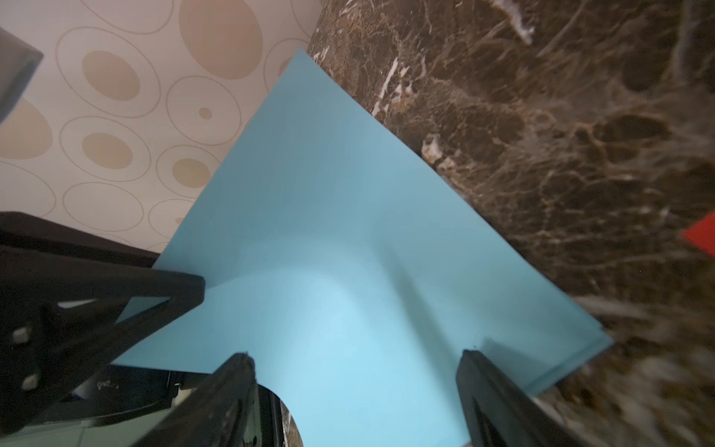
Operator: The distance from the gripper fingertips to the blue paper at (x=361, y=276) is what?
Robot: Close to 6.2 cm.
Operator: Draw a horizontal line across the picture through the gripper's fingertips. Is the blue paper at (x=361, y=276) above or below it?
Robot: The blue paper at (x=361, y=276) appears above the gripper's fingertips in the picture.
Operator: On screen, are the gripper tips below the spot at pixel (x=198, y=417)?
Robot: No.
